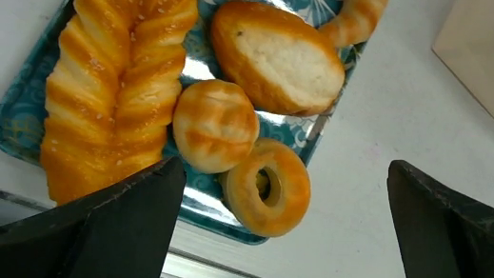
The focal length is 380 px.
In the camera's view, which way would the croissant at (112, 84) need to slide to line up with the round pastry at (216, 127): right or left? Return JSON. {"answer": "right"}
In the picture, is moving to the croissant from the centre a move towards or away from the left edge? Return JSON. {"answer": "towards"}
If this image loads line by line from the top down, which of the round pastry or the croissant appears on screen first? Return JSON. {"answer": "the croissant"}
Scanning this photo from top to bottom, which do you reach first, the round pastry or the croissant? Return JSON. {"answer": "the croissant"}
